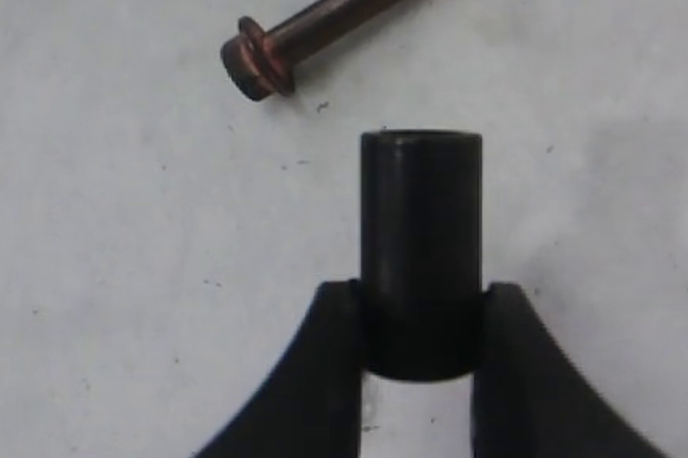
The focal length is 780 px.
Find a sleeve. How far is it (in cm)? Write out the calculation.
Pixel: (423, 206)
Edge pixels: (420, 130), (420, 380)
Size in pixels = 380 − 130 = 250 px
True size ≈ 3.5 cm
Distance = focal length × true size ÷ size in pixels = 780 × 3.5 ÷ 250 = 10.9 cm
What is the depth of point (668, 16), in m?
0.17
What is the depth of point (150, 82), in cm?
19.8
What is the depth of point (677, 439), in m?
0.15
